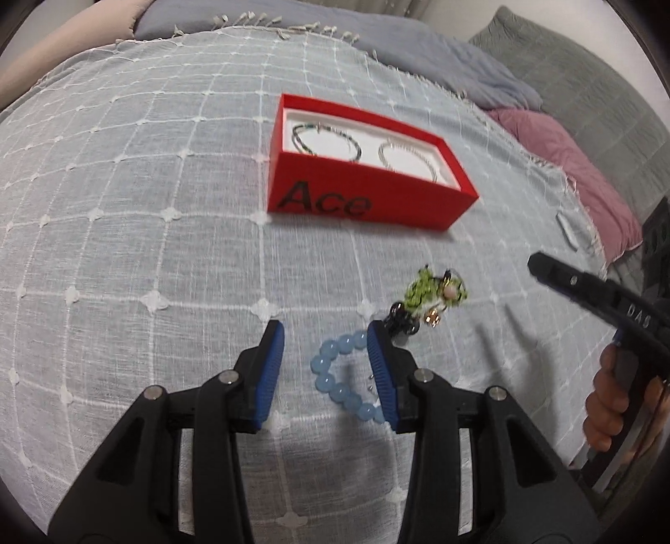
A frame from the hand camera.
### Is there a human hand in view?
Yes, at the right edge.

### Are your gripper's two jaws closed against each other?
No, they're apart.

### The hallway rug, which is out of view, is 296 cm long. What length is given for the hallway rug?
296 cm

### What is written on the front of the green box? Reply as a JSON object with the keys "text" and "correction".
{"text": "Ace", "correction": "The box is red, not green."}

### Distance of the gold charm at (434, 320) from the lens? Measure in centimetres. Return JSON.
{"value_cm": 19}

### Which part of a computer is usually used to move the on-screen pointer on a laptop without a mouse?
The touchpad.

### Give the depth of point (159, 227) relative to the camera. Measure in centimetres. Return JSON.
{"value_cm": 16}

### What is the depth value of point (204, 183)? Measure in centimetres. Return JSON.
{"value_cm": 19}

